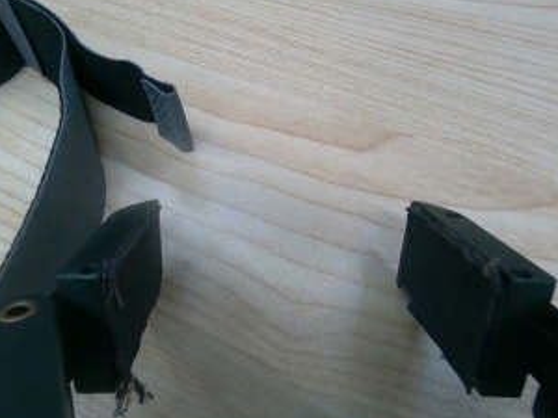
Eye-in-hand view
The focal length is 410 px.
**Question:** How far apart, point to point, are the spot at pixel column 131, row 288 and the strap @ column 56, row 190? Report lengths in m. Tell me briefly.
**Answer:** Around 0.033 m.

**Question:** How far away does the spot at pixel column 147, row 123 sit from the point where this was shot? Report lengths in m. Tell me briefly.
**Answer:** 0.132 m.

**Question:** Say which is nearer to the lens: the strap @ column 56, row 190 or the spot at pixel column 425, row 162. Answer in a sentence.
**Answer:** The strap @ column 56, row 190 is in front.

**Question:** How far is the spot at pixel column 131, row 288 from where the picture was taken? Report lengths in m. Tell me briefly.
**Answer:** About 0.072 m.

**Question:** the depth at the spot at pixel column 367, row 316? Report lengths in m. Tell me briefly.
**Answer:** 0.106 m or so.

